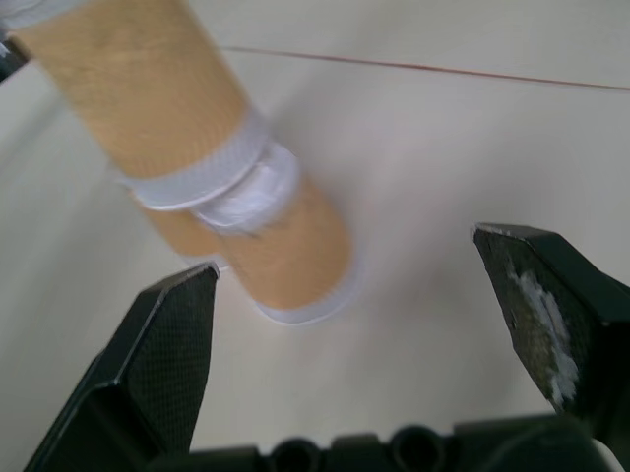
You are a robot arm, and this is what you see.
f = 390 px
Q1. Give the depth of the surface at (266, 275) relative to the camera.
1: 7.1 inches 2: 11.6 inches
A1. 1

Q2. Is the surface at (504, 233) further away from the camera than the surface at (587, 304)?
1: No 2: Yes
A2. 2

Q3. camera to the surface at (388, 255) longer than camera to the surface at (191, 378)?
1: Yes 2: No
A3. 1

Q4. How far off is the surface at (175, 446) from whoever took this picture?
1: 2.7 inches 2: 1.3 inches 3: 1.9 inches
A4. 1

Q5. I want to know how far the surface at (614, 301) is from the camera.
1: 4.9 inches 2: 2.4 inches
A5. 2

